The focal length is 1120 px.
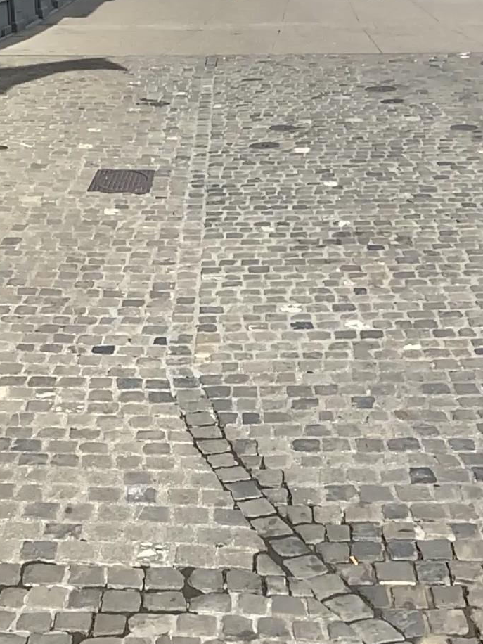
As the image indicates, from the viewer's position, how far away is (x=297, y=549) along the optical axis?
2992 millimetres

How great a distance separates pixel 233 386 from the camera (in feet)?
13.1

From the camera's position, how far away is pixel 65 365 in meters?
4.12

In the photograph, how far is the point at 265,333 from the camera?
447 cm

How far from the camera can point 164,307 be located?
4.73m

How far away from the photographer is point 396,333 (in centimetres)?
449

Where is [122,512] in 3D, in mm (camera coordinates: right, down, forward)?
(-335, 541, 3141)

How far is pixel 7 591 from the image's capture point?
108 inches

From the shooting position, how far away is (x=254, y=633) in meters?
2.63

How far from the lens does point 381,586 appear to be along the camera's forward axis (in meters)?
2.84

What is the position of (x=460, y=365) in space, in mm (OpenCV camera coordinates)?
(803, 161, 4184)
